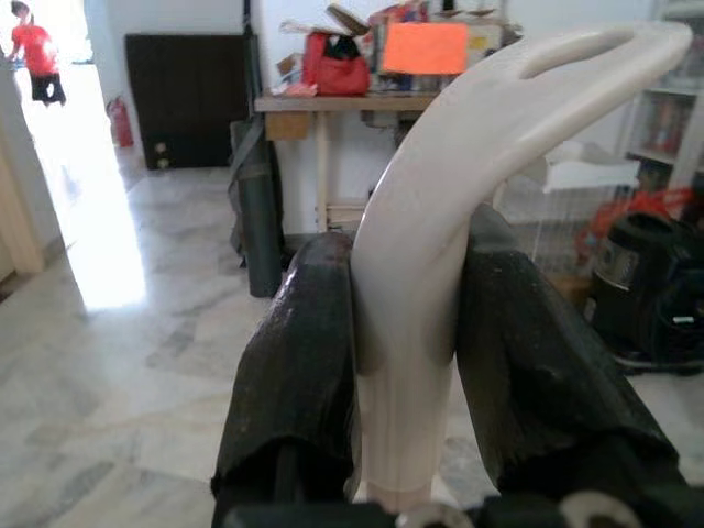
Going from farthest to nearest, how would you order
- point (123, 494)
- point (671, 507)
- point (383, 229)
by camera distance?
1. point (123, 494)
2. point (671, 507)
3. point (383, 229)

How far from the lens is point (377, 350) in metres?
0.08

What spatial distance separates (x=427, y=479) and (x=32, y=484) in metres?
1.12

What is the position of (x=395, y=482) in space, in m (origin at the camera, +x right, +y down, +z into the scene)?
(0.010, 0.052, 0.104)

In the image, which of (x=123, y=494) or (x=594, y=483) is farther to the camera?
(x=123, y=494)

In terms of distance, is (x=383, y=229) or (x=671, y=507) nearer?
(x=383, y=229)

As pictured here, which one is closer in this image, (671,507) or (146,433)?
(671,507)

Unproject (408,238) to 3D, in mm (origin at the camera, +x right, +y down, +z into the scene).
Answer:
(9, -3, 69)

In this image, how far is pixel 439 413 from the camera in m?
0.10

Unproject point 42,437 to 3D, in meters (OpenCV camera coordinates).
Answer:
(-0.704, 0.407, 1.018)

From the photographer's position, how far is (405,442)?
9.7cm

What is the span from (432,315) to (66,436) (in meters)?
1.22

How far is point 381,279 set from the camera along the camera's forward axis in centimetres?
7.4

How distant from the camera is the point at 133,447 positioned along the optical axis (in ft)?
3.26

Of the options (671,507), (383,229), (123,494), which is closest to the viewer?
(383,229)

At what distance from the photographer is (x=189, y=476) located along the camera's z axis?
92.9cm

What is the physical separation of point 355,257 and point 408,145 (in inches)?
0.82

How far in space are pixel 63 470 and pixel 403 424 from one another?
3.706ft

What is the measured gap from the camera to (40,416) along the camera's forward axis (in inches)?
42.41

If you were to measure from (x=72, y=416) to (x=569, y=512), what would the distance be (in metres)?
1.27

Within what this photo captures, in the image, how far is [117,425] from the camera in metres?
1.05

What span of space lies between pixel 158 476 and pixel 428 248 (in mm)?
1058

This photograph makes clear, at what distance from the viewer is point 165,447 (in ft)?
3.26
